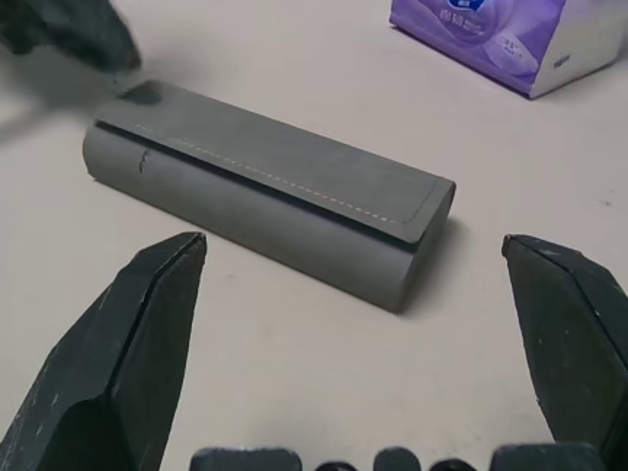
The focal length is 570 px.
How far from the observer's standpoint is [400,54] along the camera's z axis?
0.362m

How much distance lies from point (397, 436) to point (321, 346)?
3.9cm

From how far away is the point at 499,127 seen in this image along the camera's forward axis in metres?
0.308

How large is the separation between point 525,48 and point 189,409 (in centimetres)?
26.3

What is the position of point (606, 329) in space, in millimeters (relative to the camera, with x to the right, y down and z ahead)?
(45, 14, 89)

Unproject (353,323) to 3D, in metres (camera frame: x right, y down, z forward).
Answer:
(0.014, 0.031, 0.207)

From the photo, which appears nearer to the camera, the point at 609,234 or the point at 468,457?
the point at 468,457

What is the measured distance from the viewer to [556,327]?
0.102m

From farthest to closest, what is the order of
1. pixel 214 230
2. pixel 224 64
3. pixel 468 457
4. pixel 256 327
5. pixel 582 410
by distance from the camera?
pixel 224 64
pixel 214 230
pixel 256 327
pixel 468 457
pixel 582 410

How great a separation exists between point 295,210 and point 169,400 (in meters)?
0.124

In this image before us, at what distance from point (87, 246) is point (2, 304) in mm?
38

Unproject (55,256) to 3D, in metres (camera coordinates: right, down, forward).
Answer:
(-0.100, 0.008, 0.219)

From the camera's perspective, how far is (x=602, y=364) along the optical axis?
86mm

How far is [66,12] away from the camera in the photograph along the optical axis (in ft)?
0.761

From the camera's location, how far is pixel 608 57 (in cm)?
36.4

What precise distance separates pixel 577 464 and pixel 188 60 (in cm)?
32.2

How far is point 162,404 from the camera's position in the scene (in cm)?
9.6

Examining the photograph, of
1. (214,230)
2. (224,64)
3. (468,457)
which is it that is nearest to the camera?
(468,457)

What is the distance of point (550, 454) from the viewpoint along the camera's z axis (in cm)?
6.5

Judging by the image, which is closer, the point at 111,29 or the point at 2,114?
the point at 111,29

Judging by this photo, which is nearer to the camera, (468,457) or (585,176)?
(468,457)

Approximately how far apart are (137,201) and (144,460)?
0.567 ft

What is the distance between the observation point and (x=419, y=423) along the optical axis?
181 mm
